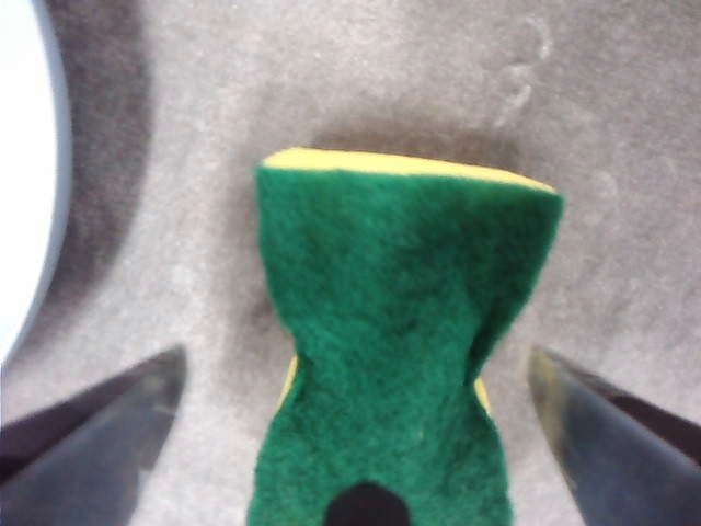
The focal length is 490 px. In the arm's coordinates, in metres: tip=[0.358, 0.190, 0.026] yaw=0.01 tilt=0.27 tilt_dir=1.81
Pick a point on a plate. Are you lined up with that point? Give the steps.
Plate: pixel (22, 175)
Going straight down, the gripper lands at: (358, 356)
Error right in the image ≈ -0.090 m
Error up in the image ≈ 0.047 m
Image right, in the arm's axes = (cos(yaw), sin(yaw)) = (cos(0.01), sin(0.01)) = (1.000, 0.010)
Image up, in the arm's axes = (-sin(yaw), cos(yaw)) = (-0.010, 1.000)
Move = error right × image right + error up × image up = -0.090 × (1.000, 0.010) + 0.047 × (-0.010, 1.000) = (-0.090, 0.046) m
Goal = tip + move = (0.358, 0.190) + (-0.090, 0.046) = (0.268, 0.236) m
Distance to move = √((-0.090)² + 0.046²) = 0.101 m
Lined up (within 0.02 m)? 0.101 ≥ 0.02, so no
